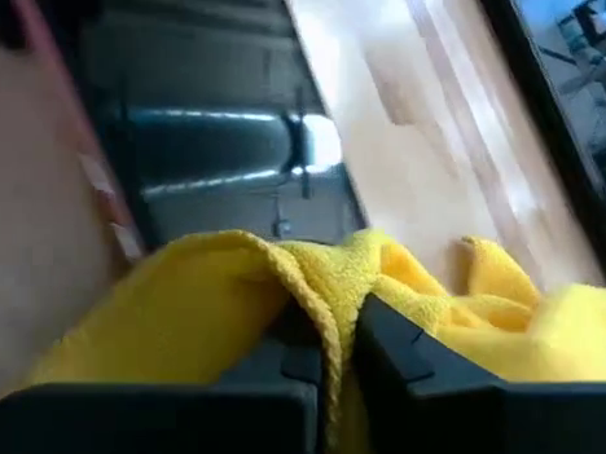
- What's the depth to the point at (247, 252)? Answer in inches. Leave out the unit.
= 3.6
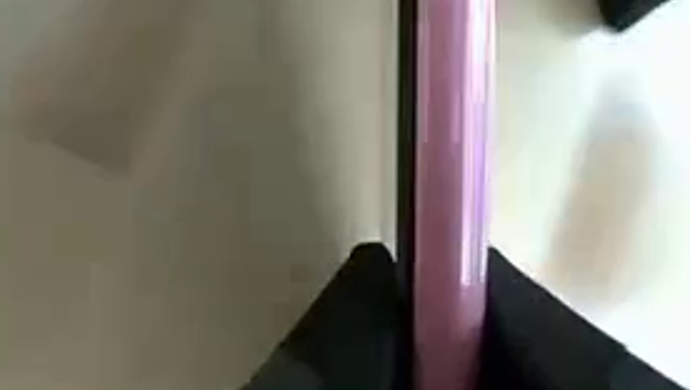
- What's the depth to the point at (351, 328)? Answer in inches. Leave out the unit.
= 3.2
